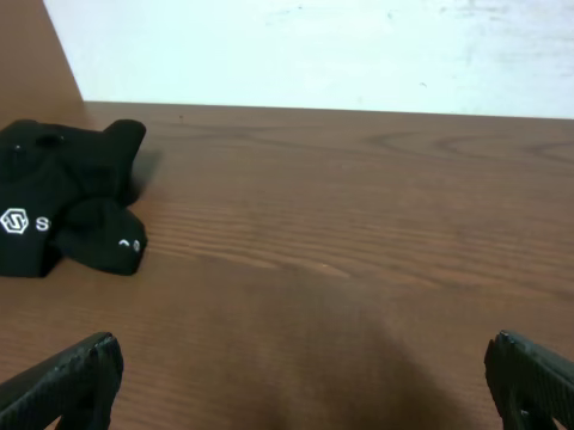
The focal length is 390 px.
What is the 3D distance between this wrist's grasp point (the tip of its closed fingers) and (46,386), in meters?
0.053

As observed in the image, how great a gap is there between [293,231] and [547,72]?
421 millimetres

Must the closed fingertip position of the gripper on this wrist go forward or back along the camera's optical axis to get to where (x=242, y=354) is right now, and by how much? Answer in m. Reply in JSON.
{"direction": "forward", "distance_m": 0.178}

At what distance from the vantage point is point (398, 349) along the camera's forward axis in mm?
265

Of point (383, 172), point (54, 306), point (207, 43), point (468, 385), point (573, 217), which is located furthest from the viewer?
point (207, 43)

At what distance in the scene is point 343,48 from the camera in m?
0.548

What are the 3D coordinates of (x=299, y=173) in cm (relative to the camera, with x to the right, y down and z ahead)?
(1.5, -4.9, 45.9)

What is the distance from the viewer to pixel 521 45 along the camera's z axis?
19.33 inches

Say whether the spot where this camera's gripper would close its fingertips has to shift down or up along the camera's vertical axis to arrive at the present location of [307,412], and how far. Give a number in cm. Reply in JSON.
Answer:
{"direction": "down", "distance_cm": 8.8}

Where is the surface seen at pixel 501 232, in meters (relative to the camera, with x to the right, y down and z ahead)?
(0.200, 0.016, 0.350)

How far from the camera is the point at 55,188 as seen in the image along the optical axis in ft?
1.216

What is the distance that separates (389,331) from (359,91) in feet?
1.336

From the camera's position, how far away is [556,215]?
36.4cm

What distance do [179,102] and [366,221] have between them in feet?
1.422

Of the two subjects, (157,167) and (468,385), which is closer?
(468,385)

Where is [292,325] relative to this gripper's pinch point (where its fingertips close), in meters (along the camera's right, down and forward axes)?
(0.000, 0.048, 0.194)

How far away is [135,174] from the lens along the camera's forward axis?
0.485 meters

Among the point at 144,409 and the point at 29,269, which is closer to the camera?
the point at 144,409

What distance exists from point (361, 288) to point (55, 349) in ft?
0.767

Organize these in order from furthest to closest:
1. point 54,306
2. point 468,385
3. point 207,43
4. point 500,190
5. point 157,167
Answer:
point 207,43, point 157,167, point 500,190, point 54,306, point 468,385

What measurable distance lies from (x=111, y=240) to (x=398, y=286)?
0.835 feet

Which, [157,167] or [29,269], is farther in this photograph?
[157,167]

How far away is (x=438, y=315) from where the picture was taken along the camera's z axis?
0.284 meters

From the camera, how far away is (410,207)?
0.392 meters

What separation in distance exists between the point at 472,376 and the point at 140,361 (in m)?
0.225

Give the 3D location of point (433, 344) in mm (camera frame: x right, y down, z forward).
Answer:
(102, 91, 265)

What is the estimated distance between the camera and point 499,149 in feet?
1.540
